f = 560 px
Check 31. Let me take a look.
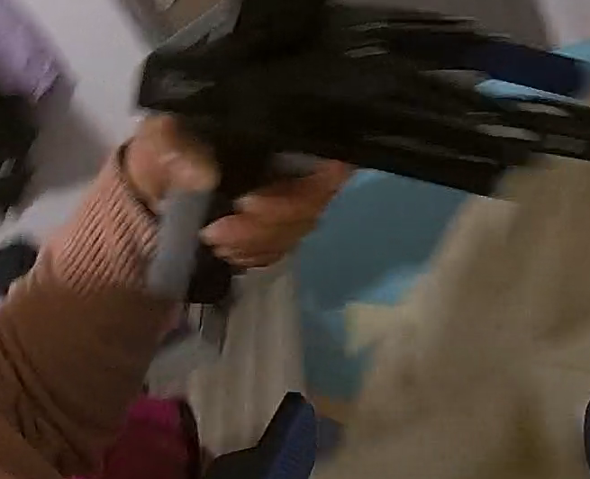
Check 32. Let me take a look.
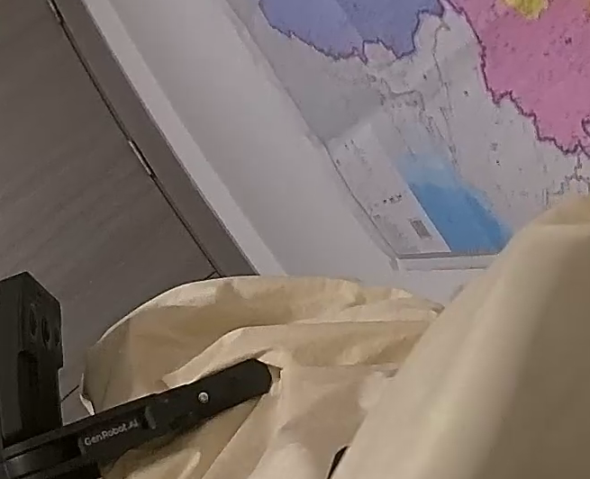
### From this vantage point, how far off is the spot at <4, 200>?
Approximately 1250 millimeters

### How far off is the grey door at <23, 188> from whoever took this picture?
Approximately 1262 millimeters

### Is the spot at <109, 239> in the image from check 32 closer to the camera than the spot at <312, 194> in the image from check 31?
No

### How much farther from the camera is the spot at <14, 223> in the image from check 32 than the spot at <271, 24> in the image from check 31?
1076 millimeters

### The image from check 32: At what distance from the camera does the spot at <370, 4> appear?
Approximately 396 millimeters

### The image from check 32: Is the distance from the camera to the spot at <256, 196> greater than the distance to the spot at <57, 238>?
No

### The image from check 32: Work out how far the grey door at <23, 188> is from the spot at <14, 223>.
Approximately 84 millimeters

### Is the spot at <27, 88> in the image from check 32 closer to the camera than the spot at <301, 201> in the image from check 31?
No

